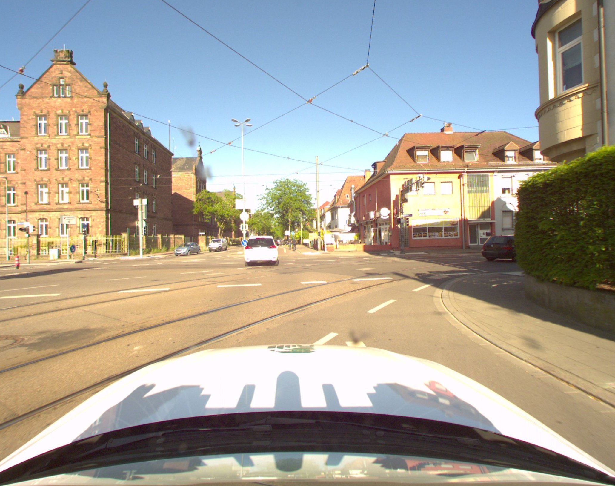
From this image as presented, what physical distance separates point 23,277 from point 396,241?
86.9 ft

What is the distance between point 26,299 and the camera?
708 centimetres

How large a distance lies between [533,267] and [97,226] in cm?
3738

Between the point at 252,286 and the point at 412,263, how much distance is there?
10.1m

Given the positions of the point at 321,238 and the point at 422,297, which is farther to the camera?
the point at 321,238

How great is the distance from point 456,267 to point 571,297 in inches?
367

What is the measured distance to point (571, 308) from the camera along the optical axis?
16.5 feet

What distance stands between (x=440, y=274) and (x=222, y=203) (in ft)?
201

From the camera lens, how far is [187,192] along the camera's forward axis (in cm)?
6464

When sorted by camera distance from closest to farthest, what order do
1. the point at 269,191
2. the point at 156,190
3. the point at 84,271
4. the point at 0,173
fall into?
the point at 84,271, the point at 0,173, the point at 156,190, the point at 269,191

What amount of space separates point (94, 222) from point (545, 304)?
3779cm

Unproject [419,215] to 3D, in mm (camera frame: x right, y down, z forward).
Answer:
(10493, -2604, 28205)

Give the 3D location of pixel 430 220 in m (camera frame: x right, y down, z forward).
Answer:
(11.59, -2.16, 28.37)

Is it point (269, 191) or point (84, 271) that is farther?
point (269, 191)

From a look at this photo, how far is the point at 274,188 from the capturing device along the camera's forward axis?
69904 mm

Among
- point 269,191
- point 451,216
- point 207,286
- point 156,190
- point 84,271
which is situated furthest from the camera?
point 269,191

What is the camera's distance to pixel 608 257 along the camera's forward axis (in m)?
4.31

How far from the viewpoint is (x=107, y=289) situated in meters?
8.62

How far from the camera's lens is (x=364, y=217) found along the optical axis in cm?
3773

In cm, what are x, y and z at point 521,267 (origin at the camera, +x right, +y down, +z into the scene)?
(453, 51, 656)

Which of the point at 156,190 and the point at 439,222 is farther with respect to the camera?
the point at 156,190

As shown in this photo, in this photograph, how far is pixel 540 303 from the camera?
19.5 ft

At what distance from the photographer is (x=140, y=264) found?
61.1 ft
